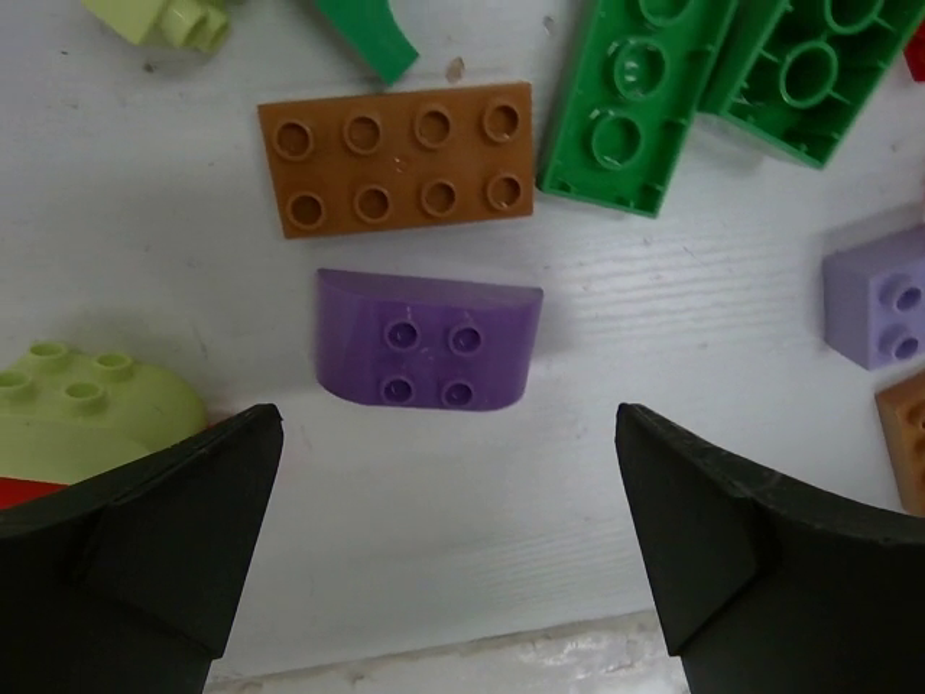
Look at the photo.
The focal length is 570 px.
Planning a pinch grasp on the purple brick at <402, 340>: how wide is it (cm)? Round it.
3 centimeters
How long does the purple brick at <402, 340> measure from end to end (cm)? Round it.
6 centimeters
